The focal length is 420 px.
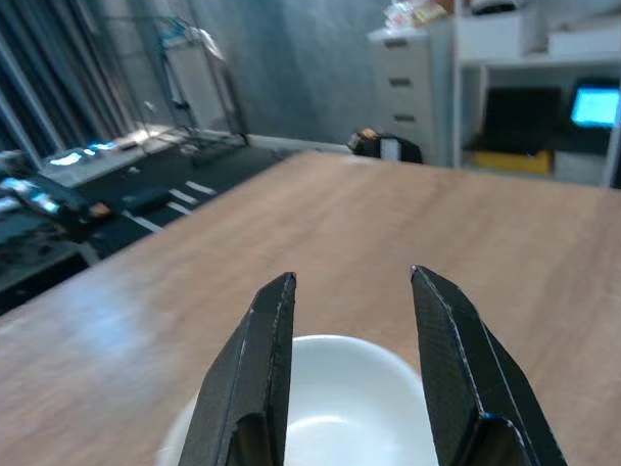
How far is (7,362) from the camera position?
427 millimetres

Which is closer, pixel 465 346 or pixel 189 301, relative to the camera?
pixel 465 346

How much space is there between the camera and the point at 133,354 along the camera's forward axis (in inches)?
15.66

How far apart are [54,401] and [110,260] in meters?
0.26

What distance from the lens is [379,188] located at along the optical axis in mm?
623

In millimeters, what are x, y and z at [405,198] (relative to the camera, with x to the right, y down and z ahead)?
(132, -47, 576)

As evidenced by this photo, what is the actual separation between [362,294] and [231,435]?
1.138ft

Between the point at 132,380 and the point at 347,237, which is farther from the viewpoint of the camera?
the point at 347,237

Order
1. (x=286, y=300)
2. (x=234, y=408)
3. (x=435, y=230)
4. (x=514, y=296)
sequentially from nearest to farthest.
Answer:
(x=234, y=408) < (x=286, y=300) < (x=514, y=296) < (x=435, y=230)

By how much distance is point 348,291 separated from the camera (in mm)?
414

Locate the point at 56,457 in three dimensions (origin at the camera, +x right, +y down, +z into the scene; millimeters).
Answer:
(-184, 163, 307)

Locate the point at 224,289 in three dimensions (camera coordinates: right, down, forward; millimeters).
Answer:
(-95, 62, 461)

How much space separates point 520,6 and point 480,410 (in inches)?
58.13

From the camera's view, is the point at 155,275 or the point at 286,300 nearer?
the point at 286,300

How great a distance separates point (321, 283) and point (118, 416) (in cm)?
21.3

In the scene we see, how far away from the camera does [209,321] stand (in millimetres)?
417

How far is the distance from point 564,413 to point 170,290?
39.3cm

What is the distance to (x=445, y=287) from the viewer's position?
0.09 metres

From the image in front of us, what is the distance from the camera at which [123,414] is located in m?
0.33

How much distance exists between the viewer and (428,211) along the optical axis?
53.1cm

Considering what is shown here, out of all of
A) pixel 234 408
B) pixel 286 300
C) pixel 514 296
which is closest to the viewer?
pixel 234 408

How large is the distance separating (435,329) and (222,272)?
434 millimetres

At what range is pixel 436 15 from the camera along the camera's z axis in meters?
1.38
